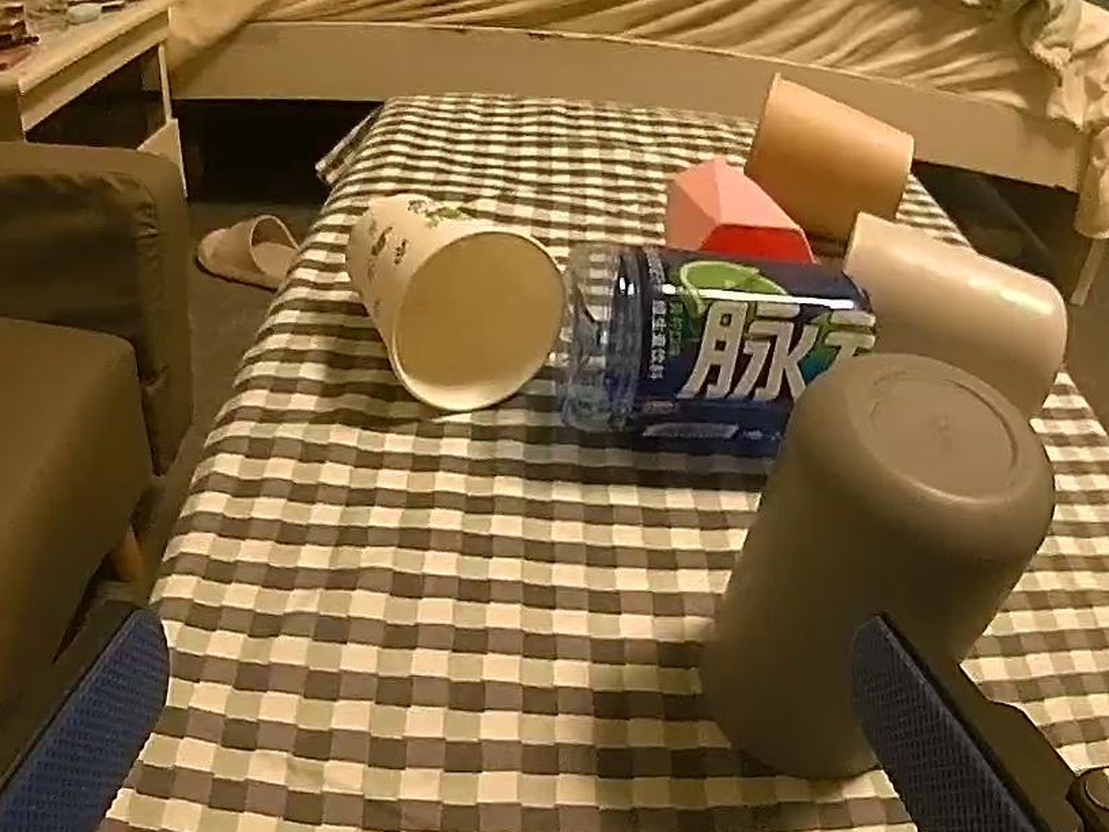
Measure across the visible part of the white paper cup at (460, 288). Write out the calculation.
True span ≈ 6.6 cm
Endpoints: (375, 331), (544, 248)
Span in the image = √((544 − 375)² + (331 − 248)²) = 188 px
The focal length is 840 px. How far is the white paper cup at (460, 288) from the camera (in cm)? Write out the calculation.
Depth = focal length × true span ÷ span in the image = 840 × 6.6 ÷ 188 = 29.5 cm
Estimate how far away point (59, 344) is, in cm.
66.8
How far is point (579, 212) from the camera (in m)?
0.45
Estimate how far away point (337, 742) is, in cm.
20.3
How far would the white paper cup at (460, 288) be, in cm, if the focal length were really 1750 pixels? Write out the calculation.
Depth = focal length × true span ÷ span in the image = 1750 × 6.6 ÷ 188 = 61.4 cm
